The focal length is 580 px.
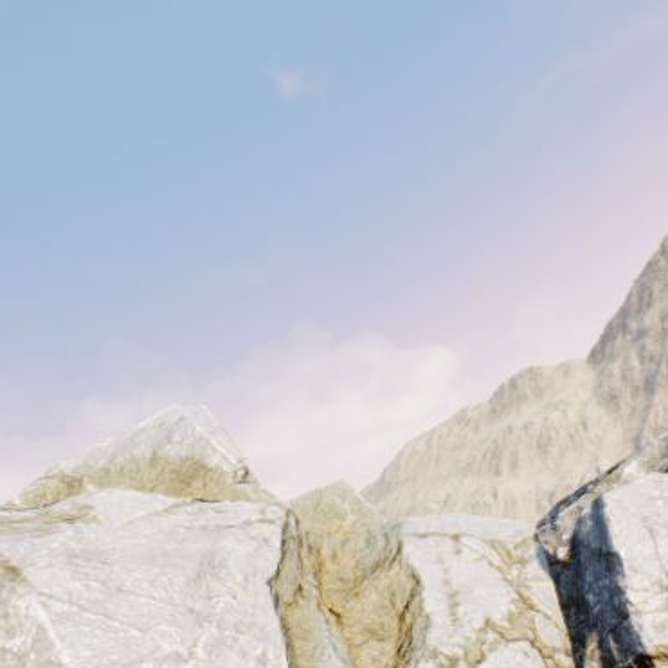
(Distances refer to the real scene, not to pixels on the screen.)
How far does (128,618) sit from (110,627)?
25 cm

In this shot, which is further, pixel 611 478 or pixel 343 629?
pixel 611 478

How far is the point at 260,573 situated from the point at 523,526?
615 centimetres

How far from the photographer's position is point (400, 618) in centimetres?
903

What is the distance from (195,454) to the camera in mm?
11408

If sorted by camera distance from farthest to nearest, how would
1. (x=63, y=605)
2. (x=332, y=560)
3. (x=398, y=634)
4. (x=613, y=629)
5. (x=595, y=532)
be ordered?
1. (x=332, y=560)
2. (x=595, y=532)
3. (x=398, y=634)
4. (x=613, y=629)
5. (x=63, y=605)

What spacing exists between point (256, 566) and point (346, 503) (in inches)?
326

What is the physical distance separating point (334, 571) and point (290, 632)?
7.81ft

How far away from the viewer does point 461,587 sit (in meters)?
9.31

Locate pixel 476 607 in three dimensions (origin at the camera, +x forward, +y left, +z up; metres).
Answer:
(8.90, -2.36, -4.56)

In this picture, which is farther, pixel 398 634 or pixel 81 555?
pixel 398 634

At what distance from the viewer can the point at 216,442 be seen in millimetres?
11620

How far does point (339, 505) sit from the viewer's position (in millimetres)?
16493

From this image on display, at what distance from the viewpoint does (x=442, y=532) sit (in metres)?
10.7

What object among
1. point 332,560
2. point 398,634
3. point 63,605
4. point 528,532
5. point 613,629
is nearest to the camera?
point 63,605

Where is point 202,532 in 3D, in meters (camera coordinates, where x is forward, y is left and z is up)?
(9.03, 2.06, -3.19)

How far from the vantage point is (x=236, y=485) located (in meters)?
10.7

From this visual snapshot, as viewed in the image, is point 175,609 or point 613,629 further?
point 613,629

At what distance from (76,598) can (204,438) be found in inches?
188

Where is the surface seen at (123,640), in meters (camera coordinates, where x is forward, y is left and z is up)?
(6.63, 2.46, -3.63)

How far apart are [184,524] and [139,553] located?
1.01 meters

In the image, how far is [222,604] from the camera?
761 centimetres

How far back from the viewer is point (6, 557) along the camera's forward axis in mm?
7756
